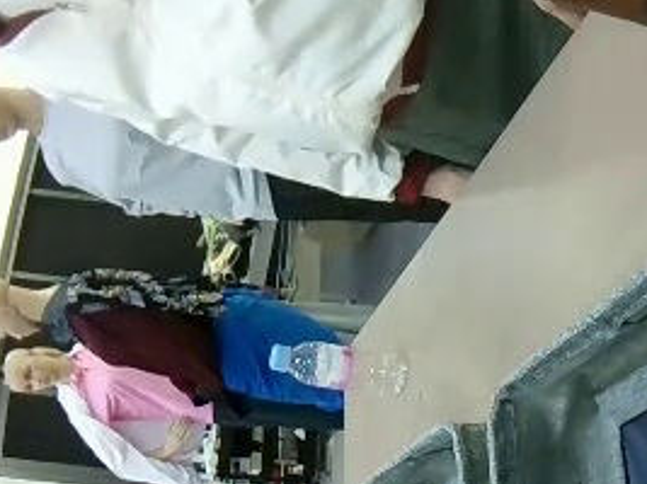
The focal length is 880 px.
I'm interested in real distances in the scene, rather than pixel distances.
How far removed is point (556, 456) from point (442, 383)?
1.228 ft

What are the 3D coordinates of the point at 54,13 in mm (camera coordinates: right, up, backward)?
(-281, 236, -861)

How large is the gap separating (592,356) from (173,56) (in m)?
0.56

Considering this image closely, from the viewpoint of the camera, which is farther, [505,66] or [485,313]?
[505,66]

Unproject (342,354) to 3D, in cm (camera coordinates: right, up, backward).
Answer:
(2.2, -13.6, -105.9)

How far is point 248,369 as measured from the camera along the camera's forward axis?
8.184ft

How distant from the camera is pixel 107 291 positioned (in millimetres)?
2449

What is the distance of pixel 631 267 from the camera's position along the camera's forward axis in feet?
1.91

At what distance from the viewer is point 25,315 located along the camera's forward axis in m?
2.48

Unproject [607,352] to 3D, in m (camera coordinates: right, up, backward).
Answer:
(0.168, -0.065, -0.501)

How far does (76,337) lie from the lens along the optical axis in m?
2.48

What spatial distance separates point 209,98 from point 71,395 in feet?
7.92

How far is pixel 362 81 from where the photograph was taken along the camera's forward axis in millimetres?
905

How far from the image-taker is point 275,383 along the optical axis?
253.6cm

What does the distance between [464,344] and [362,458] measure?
40.1 centimetres

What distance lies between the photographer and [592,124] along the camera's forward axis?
66.7 centimetres

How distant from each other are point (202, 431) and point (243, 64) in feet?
8.16

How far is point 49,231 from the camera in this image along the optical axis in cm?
618.2

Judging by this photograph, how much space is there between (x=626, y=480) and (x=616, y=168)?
0.757 ft
